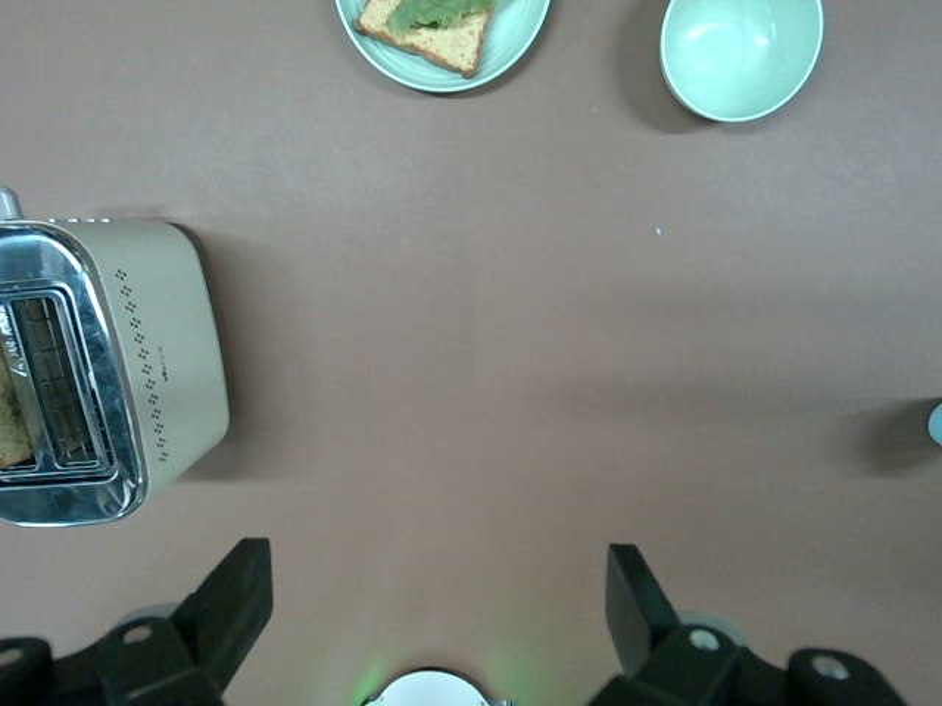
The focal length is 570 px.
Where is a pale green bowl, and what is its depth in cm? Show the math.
Position in the image: (738, 58)
Endpoints: (661, 61), (816, 61)
Size in the image = 816 - 661 = 155 px
True size ≈ 12.8 cm
Distance = focal length × true size / size in the image = 570 × 12.8 / 155 = 47.1 cm
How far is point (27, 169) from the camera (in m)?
0.58
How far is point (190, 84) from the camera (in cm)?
55.4
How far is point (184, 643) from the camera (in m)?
0.11
